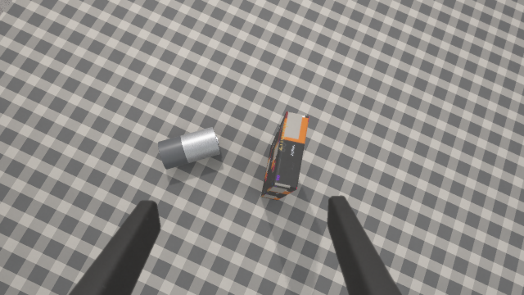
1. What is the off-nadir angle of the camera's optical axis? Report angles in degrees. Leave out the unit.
14
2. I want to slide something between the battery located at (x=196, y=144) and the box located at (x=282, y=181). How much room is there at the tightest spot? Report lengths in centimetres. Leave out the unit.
4.5
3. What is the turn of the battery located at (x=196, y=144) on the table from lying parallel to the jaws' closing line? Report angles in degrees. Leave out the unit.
16
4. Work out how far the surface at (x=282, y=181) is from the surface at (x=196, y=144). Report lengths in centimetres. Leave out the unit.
10.6
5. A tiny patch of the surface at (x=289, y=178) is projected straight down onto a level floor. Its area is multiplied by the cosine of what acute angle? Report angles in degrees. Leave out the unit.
0
